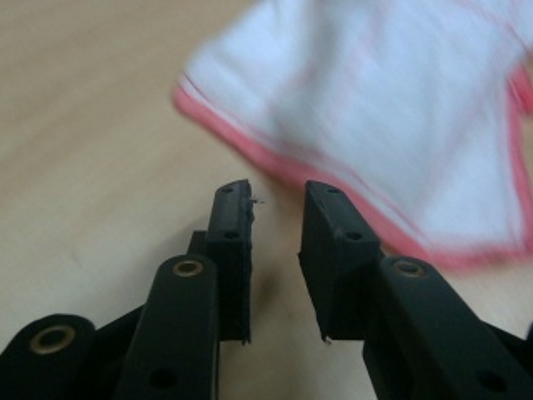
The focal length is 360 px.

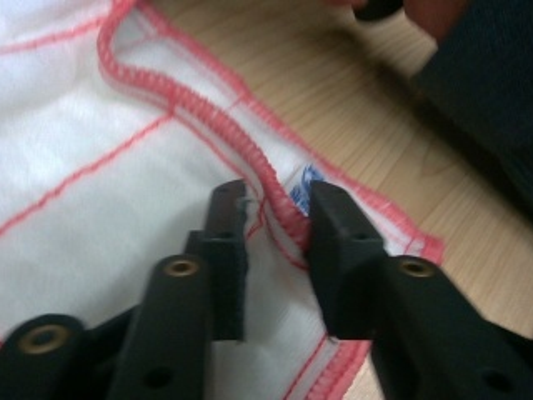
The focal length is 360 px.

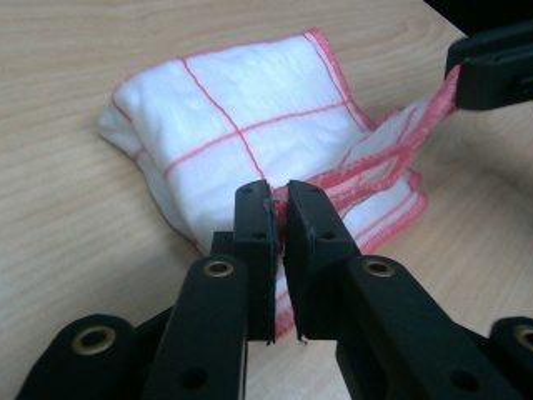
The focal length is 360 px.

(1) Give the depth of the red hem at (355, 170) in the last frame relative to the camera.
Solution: 13.5 centimetres
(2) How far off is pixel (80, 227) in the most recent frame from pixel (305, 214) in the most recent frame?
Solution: 9.1 centimetres
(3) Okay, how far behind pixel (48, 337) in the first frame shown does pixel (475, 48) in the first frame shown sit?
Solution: 12.1 centimetres
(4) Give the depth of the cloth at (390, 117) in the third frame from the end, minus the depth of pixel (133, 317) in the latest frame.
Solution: 3.6 centimetres
